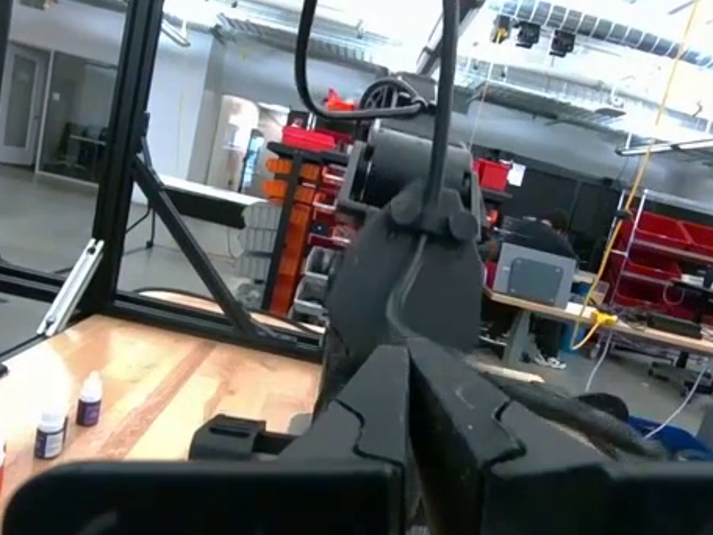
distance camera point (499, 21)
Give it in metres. 4.28 meters
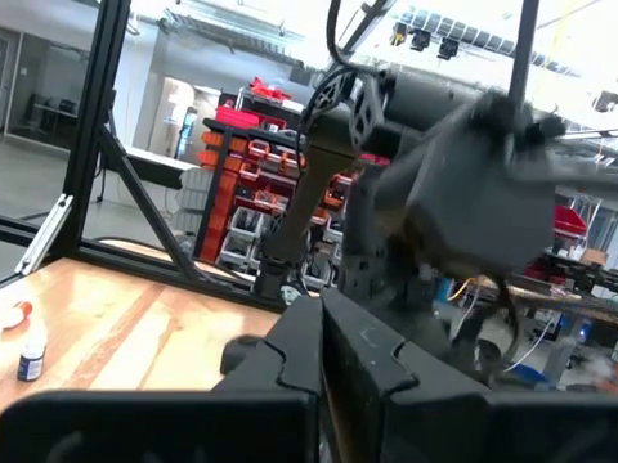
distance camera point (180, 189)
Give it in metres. 2.74 meters
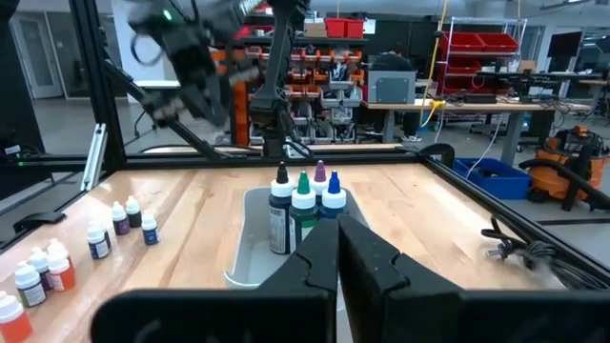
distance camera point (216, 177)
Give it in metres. 0.67 meters
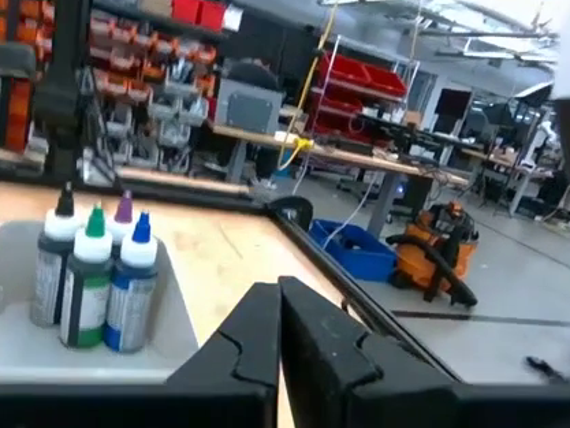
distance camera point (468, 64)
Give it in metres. 5.18 meters
